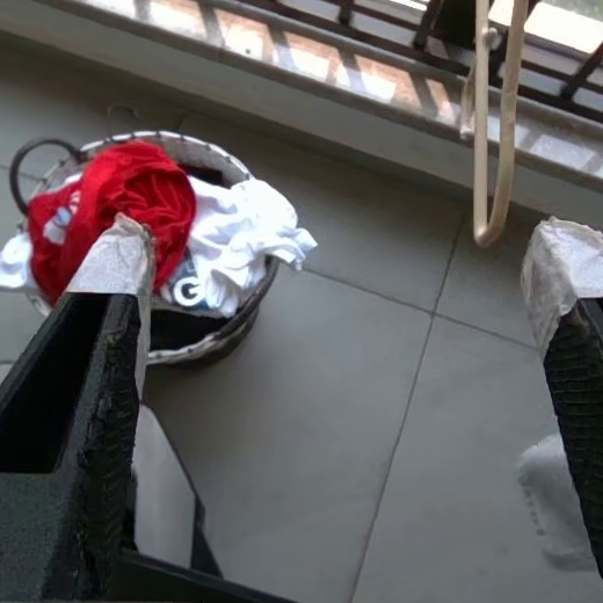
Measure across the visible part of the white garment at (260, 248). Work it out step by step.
True size ≈ 16.9 cm
Edge pixels: (188, 244), (306, 252)
Size in the image = √((306 - 188)² + (252 - 244)²) = 118 px
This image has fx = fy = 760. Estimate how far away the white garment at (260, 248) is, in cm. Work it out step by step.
Depth = focal length · true size / size in the image = 760 · 16.9 / 118 = 108.8 cm
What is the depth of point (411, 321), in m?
1.37
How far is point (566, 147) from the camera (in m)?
1.17
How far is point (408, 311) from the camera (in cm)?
137.8
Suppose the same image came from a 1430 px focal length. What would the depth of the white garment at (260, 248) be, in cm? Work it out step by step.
Depth = focal length · true size / size in the image = 1430 · 16.9 / 118 = 204.8 cm
